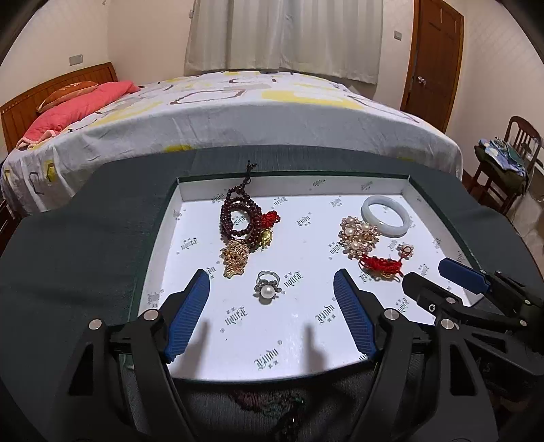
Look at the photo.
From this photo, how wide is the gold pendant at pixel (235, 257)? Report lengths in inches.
0.9 in
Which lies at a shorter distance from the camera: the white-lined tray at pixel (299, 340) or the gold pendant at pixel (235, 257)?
The white-lined tray
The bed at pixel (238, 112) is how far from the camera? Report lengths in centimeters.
40.2 cm
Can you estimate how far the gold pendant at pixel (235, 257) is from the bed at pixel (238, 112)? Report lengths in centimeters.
34.6 cm
